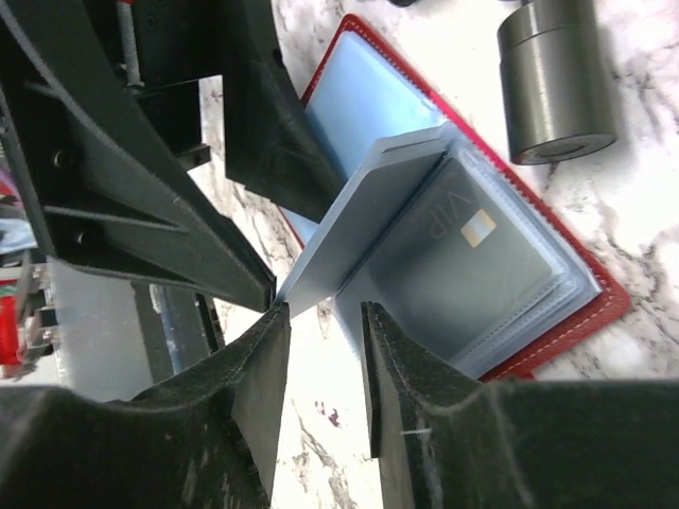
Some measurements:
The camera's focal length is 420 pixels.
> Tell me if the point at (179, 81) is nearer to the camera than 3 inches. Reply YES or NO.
NO
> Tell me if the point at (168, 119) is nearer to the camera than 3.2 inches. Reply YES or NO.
NO
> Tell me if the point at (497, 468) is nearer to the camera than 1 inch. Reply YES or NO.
NO
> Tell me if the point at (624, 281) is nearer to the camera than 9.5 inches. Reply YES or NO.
YES
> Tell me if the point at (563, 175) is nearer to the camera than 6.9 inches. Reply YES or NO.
YES
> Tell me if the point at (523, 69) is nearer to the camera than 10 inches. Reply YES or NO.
YES
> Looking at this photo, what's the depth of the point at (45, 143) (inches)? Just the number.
5.0
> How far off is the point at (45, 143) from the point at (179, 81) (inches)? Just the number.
2.5
